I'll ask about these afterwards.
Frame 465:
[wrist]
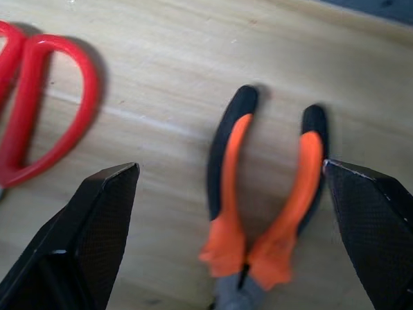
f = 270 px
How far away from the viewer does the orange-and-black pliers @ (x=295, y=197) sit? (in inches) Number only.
5.2
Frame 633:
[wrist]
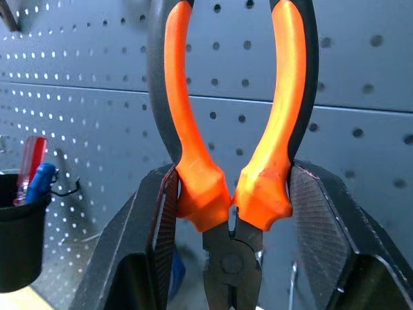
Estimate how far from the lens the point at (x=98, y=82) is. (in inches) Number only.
10.8
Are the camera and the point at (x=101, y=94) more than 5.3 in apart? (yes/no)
Yes.
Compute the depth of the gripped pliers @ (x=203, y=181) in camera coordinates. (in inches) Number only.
3.5
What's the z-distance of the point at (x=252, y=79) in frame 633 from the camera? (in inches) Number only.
7.1
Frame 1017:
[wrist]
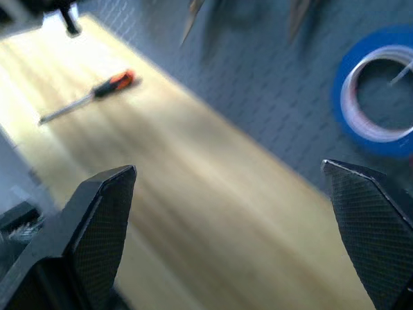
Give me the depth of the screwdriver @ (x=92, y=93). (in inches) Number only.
19.4
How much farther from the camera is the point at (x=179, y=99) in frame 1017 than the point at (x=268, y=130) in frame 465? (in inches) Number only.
14.3
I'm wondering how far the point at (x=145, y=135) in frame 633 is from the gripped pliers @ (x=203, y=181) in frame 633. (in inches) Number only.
6.8
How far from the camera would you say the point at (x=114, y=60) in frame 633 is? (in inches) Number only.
10.0
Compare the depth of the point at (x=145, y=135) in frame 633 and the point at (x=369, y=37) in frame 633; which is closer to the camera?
point at (x=369, y=37) in frame 633
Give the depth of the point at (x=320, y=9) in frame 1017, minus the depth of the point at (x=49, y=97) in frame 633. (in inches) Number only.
-2.2
